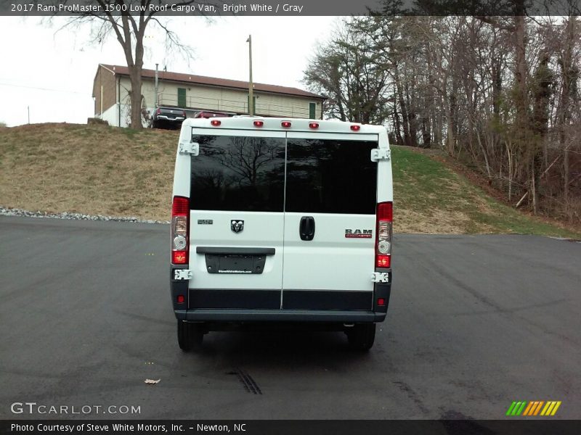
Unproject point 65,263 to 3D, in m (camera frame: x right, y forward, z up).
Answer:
(-4.56, 11.34, -0.94)

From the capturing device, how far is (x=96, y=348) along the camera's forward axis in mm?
6203

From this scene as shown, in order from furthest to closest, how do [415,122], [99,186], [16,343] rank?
[415,122]
[99,186]
[16,343]

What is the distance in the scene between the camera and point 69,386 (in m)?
5.01

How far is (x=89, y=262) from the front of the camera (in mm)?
11547

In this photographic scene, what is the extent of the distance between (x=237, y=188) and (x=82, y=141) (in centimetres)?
2611

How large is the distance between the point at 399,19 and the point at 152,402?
38.9m

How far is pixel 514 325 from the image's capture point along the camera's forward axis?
303 inches

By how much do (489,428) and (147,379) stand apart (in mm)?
3033

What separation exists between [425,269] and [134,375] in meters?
8.19

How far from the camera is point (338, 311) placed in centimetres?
554

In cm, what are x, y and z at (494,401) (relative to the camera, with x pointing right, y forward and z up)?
(179, 489, -161)

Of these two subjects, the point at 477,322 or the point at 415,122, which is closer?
the point at 477,322

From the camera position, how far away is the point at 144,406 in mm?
4590

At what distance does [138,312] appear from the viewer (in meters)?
7.91

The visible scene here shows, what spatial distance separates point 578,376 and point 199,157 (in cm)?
433

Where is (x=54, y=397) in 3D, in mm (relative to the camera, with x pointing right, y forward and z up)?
(-2004, 4750, -1534)

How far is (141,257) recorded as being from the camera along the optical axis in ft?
41.2

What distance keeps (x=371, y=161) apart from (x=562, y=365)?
9.85 ft

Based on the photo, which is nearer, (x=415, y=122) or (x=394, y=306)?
(x=394, y=306)

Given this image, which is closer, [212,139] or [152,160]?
[212,139]

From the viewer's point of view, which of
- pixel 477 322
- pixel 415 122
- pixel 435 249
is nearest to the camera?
pixel 477 322

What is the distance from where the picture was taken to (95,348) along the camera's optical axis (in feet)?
20.4
